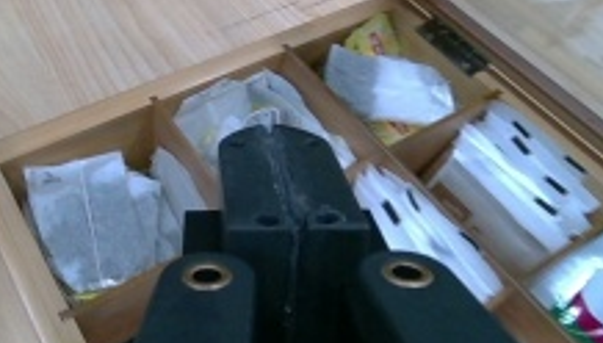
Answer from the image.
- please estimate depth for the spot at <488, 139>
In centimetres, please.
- Approximately 28.2 centimetres.
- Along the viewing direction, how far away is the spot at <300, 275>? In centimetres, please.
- Approximately 8.2 centimetres.
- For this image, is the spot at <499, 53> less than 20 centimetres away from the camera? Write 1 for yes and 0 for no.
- 0
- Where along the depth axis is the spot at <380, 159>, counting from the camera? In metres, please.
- Approximately 0.251 metres.
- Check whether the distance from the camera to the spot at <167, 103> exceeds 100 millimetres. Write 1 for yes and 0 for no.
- 1
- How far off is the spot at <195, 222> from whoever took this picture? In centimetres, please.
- Approximately 9.2 centimetres.
